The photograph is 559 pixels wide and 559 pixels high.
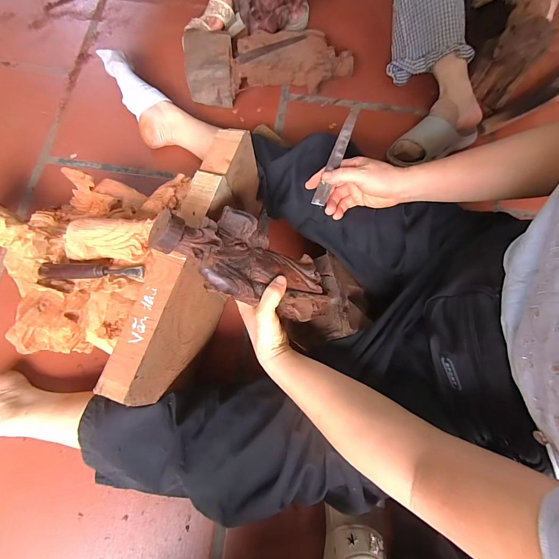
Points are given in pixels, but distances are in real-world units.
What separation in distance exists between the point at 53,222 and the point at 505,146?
689mm

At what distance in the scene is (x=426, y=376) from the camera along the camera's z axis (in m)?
0.36

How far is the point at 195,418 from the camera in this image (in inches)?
15.62

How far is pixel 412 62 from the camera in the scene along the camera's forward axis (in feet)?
2.29

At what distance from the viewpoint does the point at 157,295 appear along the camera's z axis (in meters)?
0.37

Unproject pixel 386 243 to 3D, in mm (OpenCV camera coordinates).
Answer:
(164, -56, 462)

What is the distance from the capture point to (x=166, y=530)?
49.8 centimetres

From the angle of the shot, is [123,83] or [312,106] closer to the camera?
[123,83]

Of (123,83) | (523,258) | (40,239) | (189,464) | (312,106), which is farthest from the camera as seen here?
(312,106)

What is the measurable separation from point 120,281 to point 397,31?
827 mm

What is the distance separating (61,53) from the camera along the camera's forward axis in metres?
0.74

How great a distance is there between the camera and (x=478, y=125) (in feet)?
2.29

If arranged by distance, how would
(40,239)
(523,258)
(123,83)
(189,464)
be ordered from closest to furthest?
(523,258) → (189,464) → (40,239) → (123,83)

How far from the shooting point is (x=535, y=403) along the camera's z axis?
0.20 m

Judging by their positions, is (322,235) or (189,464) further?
(322,235)

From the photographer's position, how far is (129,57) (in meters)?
0.75

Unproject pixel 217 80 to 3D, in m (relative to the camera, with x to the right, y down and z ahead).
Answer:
(-0.136, -0.438, 0.659)

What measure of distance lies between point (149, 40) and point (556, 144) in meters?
0.92

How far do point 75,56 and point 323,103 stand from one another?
63.2cm

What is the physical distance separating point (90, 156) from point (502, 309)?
811 millimetres

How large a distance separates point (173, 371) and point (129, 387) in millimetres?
103

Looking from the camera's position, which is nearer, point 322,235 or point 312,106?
point 322,235

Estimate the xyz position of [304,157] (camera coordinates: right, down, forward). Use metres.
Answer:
(0.043, -0.209, 0.510)
